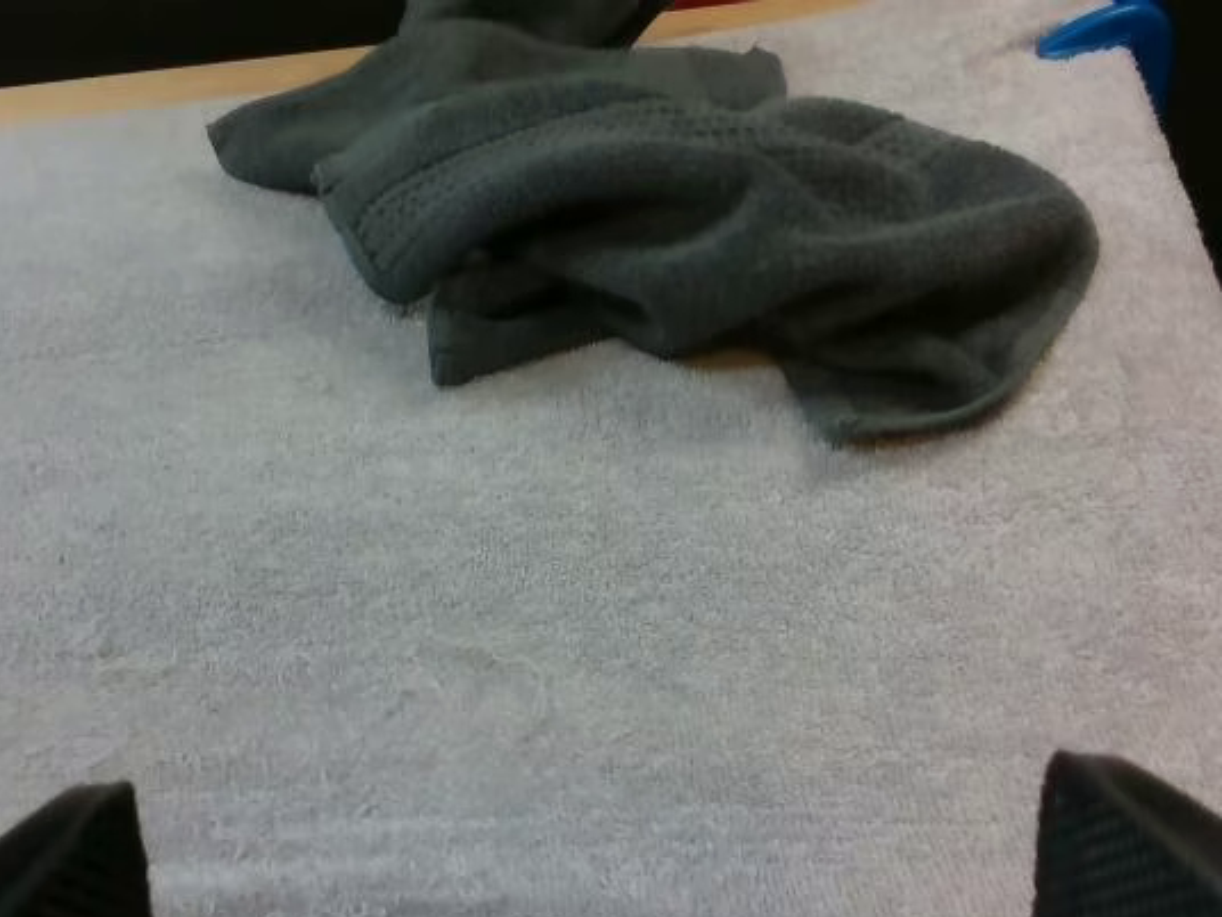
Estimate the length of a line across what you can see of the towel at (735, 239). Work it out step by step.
Real size ≈ 37.2 cm
Opposite edges: (220, 154), (1081, 297)
Size in the image = √((1081 - 220)² + (297 - 154)²) = 873 px
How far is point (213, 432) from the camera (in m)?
0.521
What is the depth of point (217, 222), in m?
0.618
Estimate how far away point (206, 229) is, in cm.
61.7
